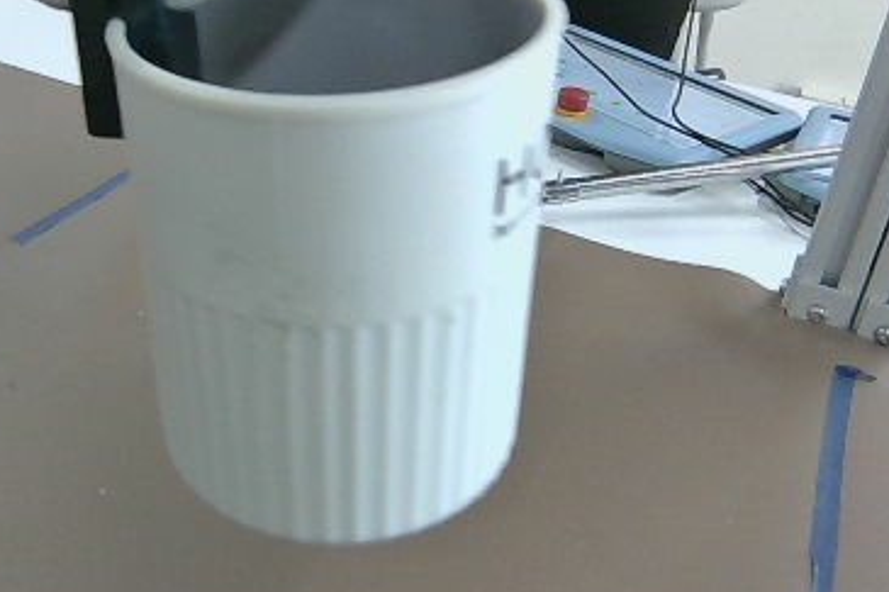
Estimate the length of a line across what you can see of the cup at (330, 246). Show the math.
True size ≈ 6.9 cm
Opposite edges: (147, 273), (538, 216)
Apparent size = sqrt((538 - 147)^2 + (273 - 216)^2) = 395 px
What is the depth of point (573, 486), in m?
0.457
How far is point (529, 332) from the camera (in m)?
0.558
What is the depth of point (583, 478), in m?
0.463
